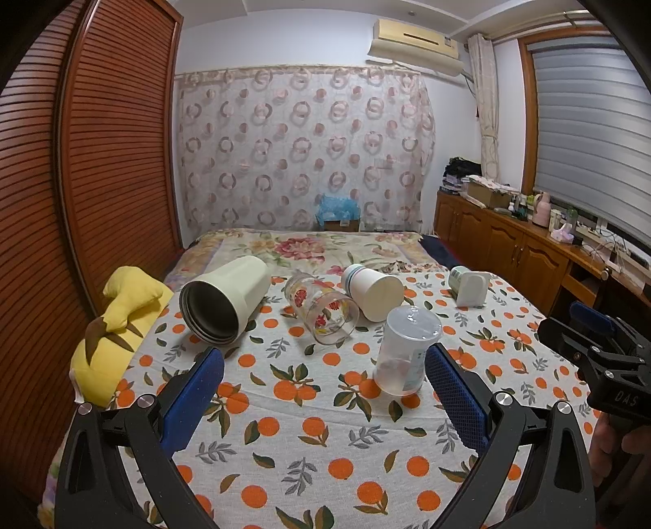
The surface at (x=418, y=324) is eight centimetres above the work surface.
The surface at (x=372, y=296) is four centimetres above the work surface.
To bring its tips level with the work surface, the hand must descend thirteen centimetres.
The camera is twenty-two centimetres above the work surface.
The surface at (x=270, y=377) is zero centimetres above the work surface.
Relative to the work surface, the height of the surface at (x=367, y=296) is four centimetres.
